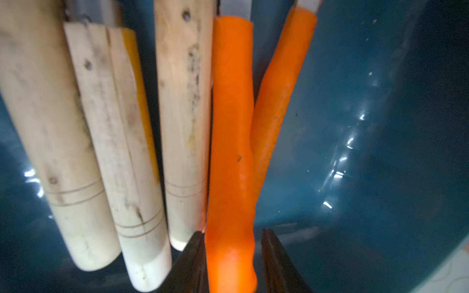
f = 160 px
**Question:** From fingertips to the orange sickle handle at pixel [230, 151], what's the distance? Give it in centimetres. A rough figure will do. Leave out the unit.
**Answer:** 5

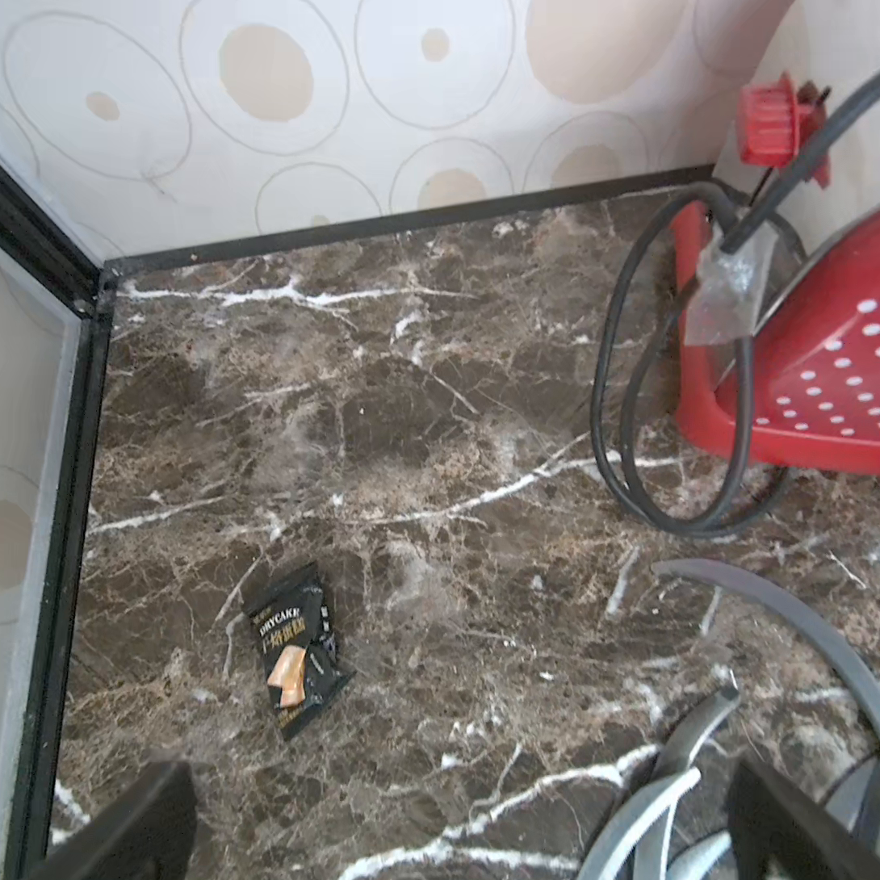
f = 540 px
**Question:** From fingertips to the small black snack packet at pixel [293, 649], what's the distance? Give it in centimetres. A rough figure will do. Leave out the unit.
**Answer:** 24

